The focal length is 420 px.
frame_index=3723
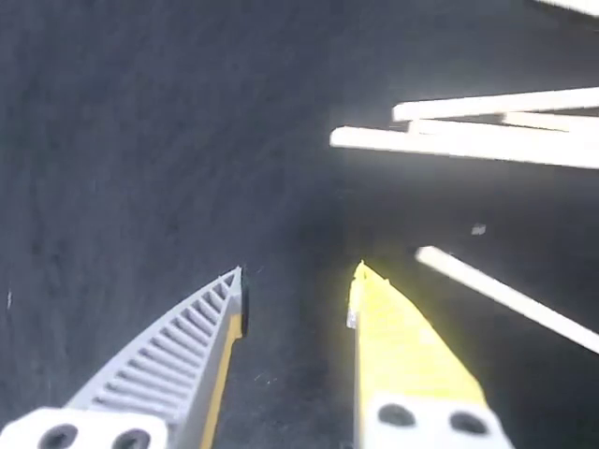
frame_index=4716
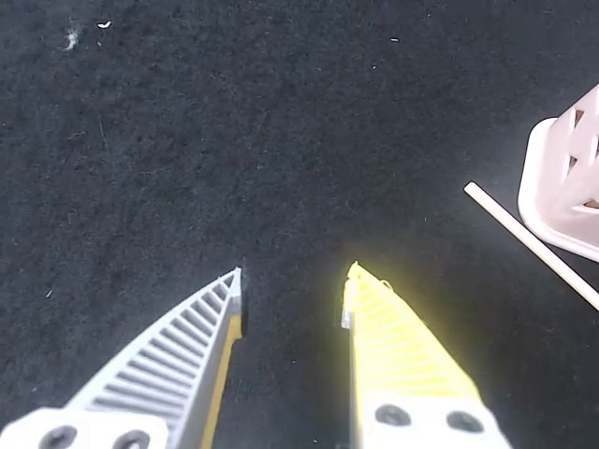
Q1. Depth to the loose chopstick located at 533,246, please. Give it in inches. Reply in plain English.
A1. About 7.9 inches from the camera.

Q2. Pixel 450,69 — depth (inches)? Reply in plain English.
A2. Estimated at 9.2 inches.

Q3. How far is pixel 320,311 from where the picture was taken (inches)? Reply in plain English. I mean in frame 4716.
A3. Pixel 320,311 sits about 7.1 inches away.

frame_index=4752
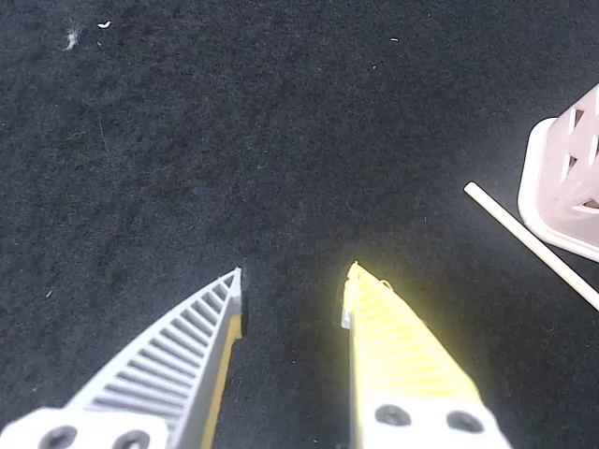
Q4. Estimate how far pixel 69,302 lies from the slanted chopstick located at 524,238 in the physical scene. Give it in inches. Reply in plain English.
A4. I get 8.0 inches.

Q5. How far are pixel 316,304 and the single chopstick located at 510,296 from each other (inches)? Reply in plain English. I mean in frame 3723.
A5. About 2.7 inches, straight-line.

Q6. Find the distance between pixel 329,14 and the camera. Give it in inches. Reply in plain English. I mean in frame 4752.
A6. Approximately 9.4 inches.

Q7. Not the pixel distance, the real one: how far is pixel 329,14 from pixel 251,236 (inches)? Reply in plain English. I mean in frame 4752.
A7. Looks like 5.4 inches.

